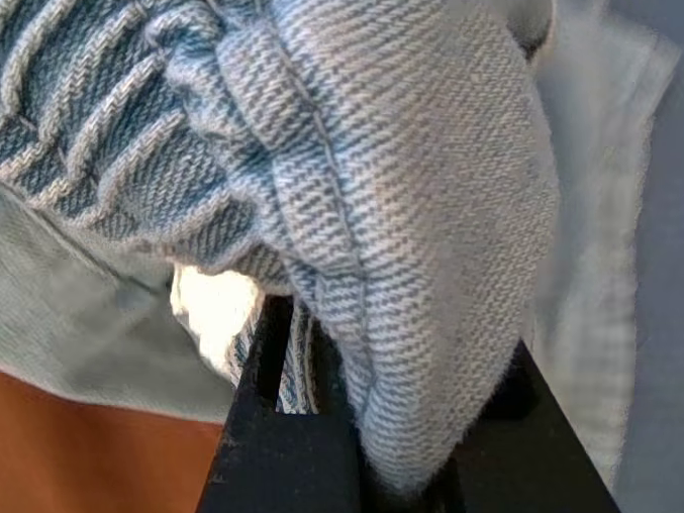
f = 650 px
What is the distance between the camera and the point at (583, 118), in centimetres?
29.7 centimetres
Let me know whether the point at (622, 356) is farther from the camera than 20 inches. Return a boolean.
false
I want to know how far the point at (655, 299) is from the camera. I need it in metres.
0.290 metres
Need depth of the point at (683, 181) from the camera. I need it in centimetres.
29.4 centimetres
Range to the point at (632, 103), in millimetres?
299 millimetres
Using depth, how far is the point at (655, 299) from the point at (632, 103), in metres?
0.089 metres
